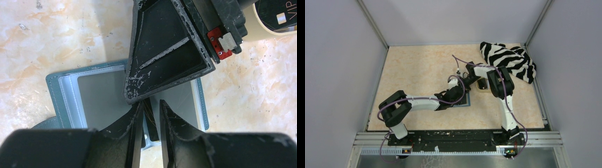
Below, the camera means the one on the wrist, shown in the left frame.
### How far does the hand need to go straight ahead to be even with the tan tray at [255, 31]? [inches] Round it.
Around 3 in

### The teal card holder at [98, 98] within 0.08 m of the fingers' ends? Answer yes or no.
Yes

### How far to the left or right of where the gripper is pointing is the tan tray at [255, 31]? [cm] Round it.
Right 12 cm

